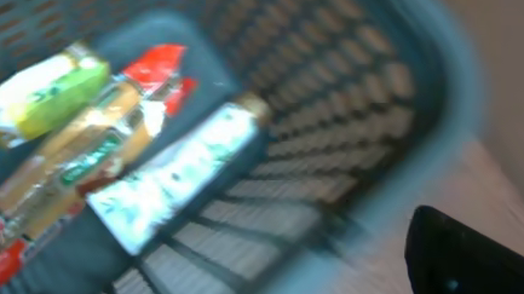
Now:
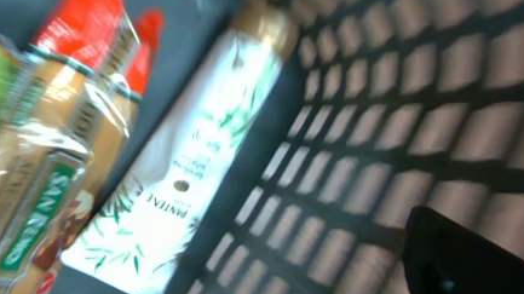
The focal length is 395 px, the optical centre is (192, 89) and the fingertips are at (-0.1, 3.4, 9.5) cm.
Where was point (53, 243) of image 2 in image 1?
[91, 182]
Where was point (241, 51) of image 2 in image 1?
[232, 111]
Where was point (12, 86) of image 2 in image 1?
[103, 88]
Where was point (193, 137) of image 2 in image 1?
[191, 150]
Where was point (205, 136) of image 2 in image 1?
[198, 153]
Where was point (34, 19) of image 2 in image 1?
[123, 61]
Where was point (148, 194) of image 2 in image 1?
[154, 175]
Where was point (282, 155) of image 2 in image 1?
[240, 186]
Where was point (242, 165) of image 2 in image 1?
[215, 185]
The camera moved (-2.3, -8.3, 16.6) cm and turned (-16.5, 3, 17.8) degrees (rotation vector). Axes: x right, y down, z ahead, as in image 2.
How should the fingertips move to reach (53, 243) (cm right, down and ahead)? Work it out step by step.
Match in image 1: (91, 182)
Lens distortion: small
With the camera's turn undone = (91, 182) rotated by (16.5, -3, -17.8) degrees = (88, 98)
Parallax in y = 98 - 243 = -145 px
Pixels from centre = 98 - 89 = 9 px
Depth = (focal length * move down - pixels from centre * move ahead) / parallax = (395 * (-8.3) - 9 * 16.6) / (-145) = (-3278.5 - 149.4) / (-145) = -3427.9 / (-145) = 23.6 cm
Right of the camera ~ -8.4 cm
Down from the camera ~ 9.4 cm
From the fingertips = (right, down, depth) - fingertips = (-8.4, 9.4, 23.6) - (-0.1, 3.4, 9.5) = (-8.3, 6.0, 14.1) cm
Would closing now pinch that exact spot? no
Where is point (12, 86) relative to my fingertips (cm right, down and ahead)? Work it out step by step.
Match in image 1: (103, 88)
Lens distortion: small
With the camera's turn undone = (103, 88) rotated by (16.5, -3, -17.8) degrees = (64, 5)
Parallax in y = 5 - 86 = -81 px
Pixels from centre = 5 - 89 = -84 px
Depth = (focal length * move down - pixels from centre * move ahead) / parallax = (395 * (-8.3) - (-84) * 16.6) / (-81) = (-3278.5 - (-1394.4)) / (-81) = -1884.1 / (-81) = 23.3 cm
Right of the camera = (x - centre x) * depth / focal length = (12 - 192) * 23.3 / 395 = -10.6 cm
Down from the camera = (y - centre y) * depth / focal length = (86 - 89) * 23.3 / 395 = -0.2 cm
From the fingertips = (right, down, depth) - fingertips = (-10.6, -0.2, 23.3) - (-0.1, 3.4, 9.5) = (-10.5, -3.6, 13.8) cm
Would closing now pinch that exact spot? no
